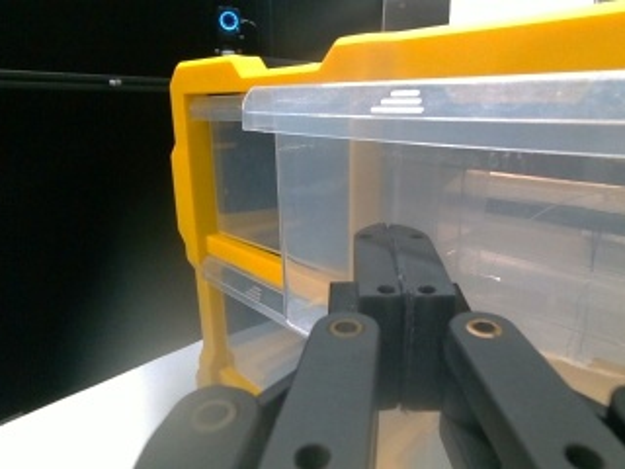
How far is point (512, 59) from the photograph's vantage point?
11.1 cm

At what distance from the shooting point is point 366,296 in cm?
8.3

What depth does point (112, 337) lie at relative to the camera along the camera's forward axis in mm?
1262

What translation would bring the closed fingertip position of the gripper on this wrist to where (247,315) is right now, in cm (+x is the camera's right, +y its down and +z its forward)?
(-5.9, 4.5, 16.1)

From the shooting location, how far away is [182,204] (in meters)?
0.27

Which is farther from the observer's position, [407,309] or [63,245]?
[63,245]

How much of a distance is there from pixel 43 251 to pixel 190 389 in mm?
858

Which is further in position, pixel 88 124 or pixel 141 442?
pixel 88 124

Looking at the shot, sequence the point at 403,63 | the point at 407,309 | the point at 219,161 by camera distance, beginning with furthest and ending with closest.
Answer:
the point at 219,161 → the point at 403,63 → the point at 407,309

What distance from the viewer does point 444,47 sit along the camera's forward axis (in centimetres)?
12.5

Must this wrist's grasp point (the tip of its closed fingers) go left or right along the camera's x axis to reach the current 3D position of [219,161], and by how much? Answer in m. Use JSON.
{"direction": "left", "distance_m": 0.073}

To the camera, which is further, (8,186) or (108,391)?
(8,186)

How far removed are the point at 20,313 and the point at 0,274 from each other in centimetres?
10.7

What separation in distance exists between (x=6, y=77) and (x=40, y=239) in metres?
0.38

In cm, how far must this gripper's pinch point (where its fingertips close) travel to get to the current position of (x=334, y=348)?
4.9

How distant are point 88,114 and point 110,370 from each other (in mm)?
712

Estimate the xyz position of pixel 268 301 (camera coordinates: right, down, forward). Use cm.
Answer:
(-2.2, 3.4, 21.9)

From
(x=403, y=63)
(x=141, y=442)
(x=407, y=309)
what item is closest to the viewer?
(x=407, y=309)

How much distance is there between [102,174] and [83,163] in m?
0.06

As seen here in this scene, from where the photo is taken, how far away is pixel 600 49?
9.6cm

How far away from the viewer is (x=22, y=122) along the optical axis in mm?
1068

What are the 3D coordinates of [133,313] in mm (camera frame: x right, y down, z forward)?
(-522, 234, 1301)

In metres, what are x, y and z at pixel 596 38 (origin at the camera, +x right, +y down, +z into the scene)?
(0.069, -0.048, 0.096)

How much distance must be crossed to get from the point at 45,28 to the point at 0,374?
841mm

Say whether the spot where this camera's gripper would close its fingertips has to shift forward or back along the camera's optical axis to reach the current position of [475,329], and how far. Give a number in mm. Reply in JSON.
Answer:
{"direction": "back", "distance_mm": 41}

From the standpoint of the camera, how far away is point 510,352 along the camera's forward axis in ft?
0.20

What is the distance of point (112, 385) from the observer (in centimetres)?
48.3
